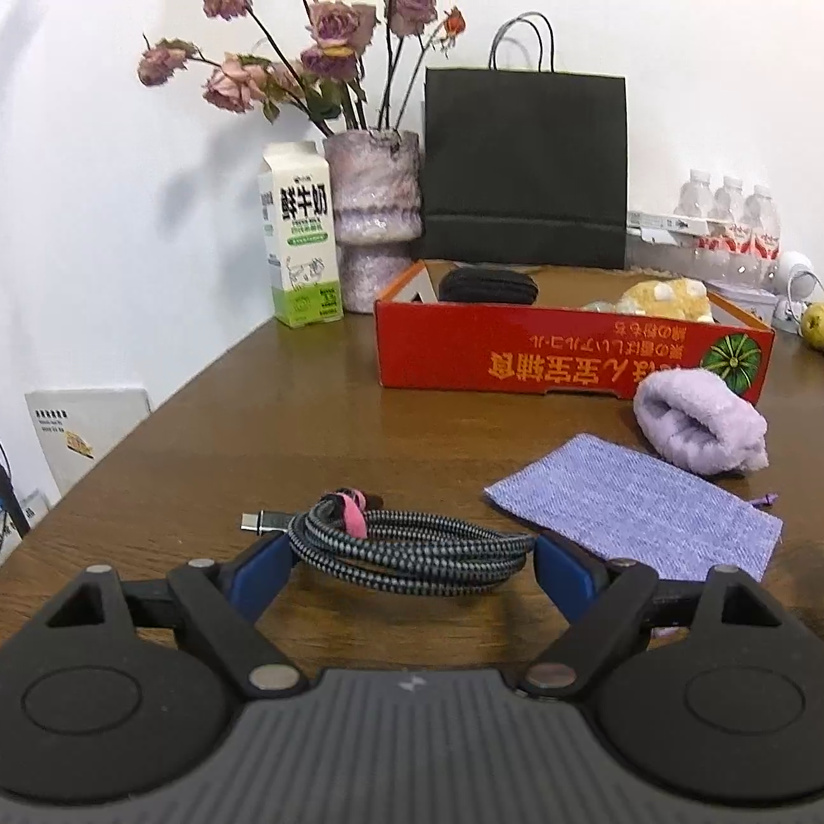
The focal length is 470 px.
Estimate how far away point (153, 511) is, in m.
0.24
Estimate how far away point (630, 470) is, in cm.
24.6
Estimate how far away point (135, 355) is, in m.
0.79
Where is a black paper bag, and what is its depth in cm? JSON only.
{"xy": [525, 165], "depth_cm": 49.7}
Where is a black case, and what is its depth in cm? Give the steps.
Pixel: (490, 286)
Edges: (439, 283), (537, 286)
Size in the image = √((537 − 439)² + (286 − 283)²) = 98 px
True size ≈ 7.1 cm
Depth = focal length × true size ÷ size in the image = 470 × 7.1 ÷ 98 = 34.1 cm
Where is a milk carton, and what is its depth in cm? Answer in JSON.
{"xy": [300, 235], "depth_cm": 51.8}
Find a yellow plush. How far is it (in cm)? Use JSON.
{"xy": [667, 298], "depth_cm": 32.0}
